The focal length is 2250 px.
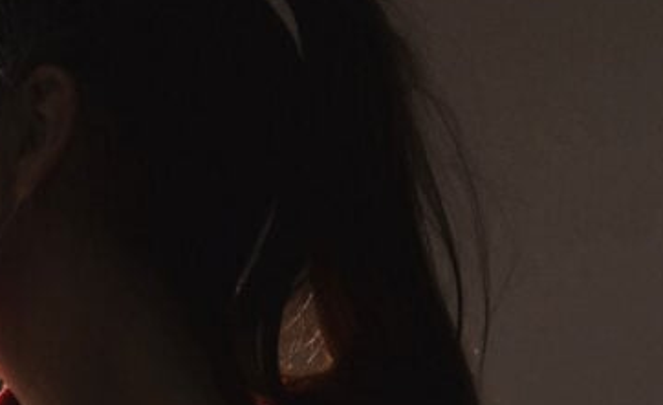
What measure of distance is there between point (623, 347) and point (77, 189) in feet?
4.70

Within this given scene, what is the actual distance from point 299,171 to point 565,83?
1514mm

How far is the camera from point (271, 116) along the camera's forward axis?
954 mm

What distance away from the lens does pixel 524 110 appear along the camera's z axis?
2472 mm

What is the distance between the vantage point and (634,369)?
2312 millimetres

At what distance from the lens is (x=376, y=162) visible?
3.15 ft

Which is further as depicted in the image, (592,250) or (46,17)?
(592,250)

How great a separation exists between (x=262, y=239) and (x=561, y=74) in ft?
5.01

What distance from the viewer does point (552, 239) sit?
7.93 feet

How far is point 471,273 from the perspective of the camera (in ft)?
8.16

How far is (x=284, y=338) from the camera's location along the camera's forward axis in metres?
1.04

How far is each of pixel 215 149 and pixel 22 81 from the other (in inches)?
3.4

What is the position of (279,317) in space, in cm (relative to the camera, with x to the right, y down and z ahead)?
(-2, 5, 94)

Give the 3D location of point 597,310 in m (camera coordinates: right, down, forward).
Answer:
(0.27, 0.11, 2.36)

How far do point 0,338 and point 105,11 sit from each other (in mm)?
149

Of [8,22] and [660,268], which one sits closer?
[8,22]

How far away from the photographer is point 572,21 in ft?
8.01

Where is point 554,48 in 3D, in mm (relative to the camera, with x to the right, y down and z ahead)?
(239, -166, 2458)

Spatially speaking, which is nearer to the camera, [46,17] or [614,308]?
[46,17]

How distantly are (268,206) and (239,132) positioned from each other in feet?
0.11

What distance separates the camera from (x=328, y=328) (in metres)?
0.96
